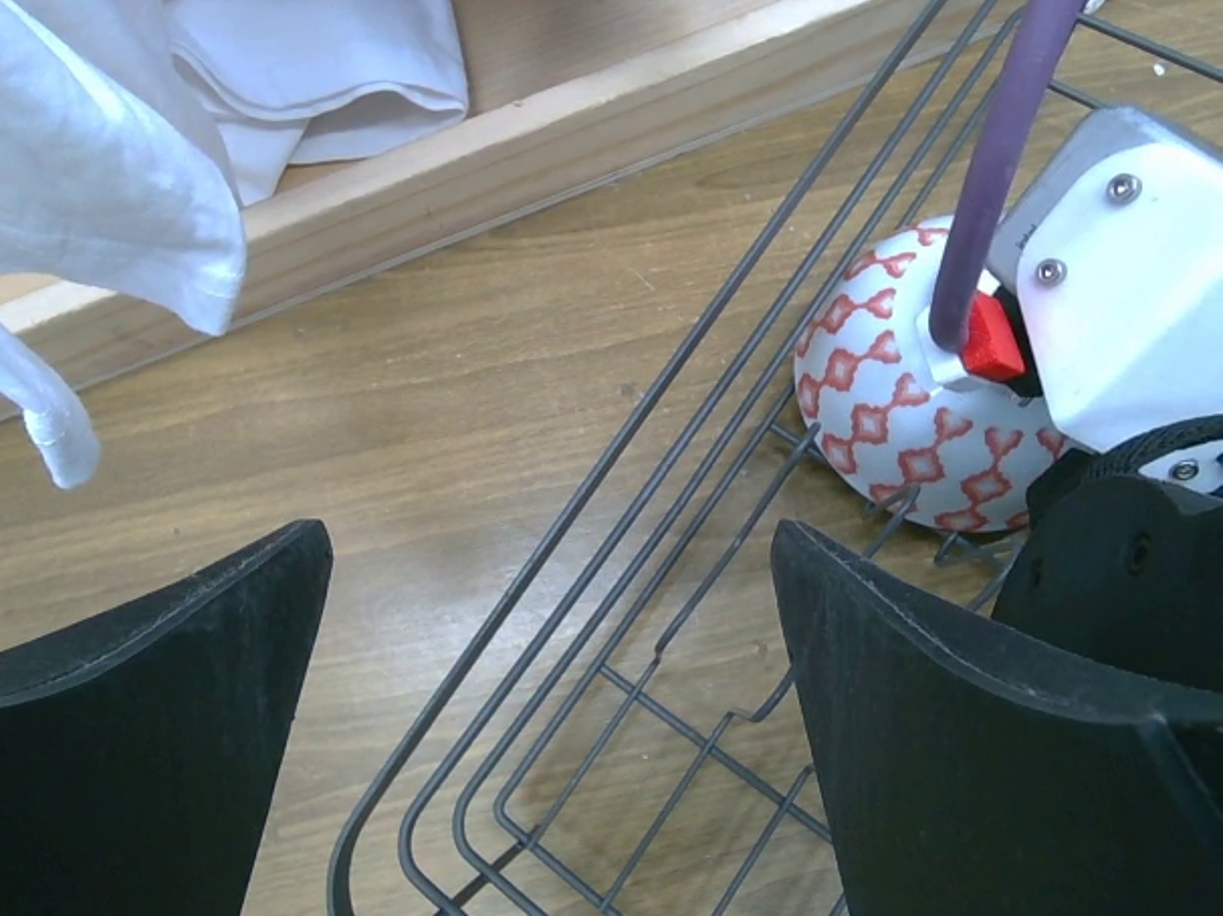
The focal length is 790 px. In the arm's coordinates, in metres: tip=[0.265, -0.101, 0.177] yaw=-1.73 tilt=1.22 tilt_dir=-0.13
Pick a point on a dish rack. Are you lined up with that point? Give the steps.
Dish rack: at (638, 684)
Spot straight below the gripper: (604, 632)
Gap right in the image: about 0.012 m
Gap up in the image: about -0.019 m
Image right, in the arm's axes = (cos(yaw), sin(yaw)) = (cos(-1.73), sin(-1.73)) = (-0.159, -0.987)
Image up, in the arm's axes = (-sin(yaw), cos(yaw)) = (0.987, -0.159)
Move = gap right * image right + gap up * image up = 0.012 * (-0.159, -0.987) + (-0.019) * (0.987, -0.159) = (-0.021, -0.009) m
Target = tip + move = (0.265, -0.101) + (-0.021, -0.009) = (0.244, -0.110) m
Length of the move = sqrt((-0.021)^2 + (-0.009)^2) = 0.023 m
Lined up (within 0.02 m)? 0.023 >= 0.02, so no
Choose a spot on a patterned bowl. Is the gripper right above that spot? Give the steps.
Patterned bowl: at (897, 430)
Spot straight below the gripper: (604, 632)
Gap right in the image: about 0.097 m
Gap up in the image: about 0.053 m
Image right, in the arm's axes = (cos(yaw), sin(yaw)) = (cos(-1.73), sin(-1.73)) = (-0.159, -0.987)
Image up, in the arm's axes = (-sin(yaw), cos(yaw)) = (0.987, -0.159)
Move = gap right * image right + gap up * image up = 0.097 * (-0.159, -0.987) + 0.053 * (0.987, -0.159) = (0.037, -0.104) m
Target = tip + move = (0.265, -0.101) + (0.037, -0.104) = (0.302, -0.205) m
Length of the move = sqrt(0.037^2 + (-0.104)^2) = 0.110 m
Lined up (within 0.02 m)? 0.110 >= 0.02, so no
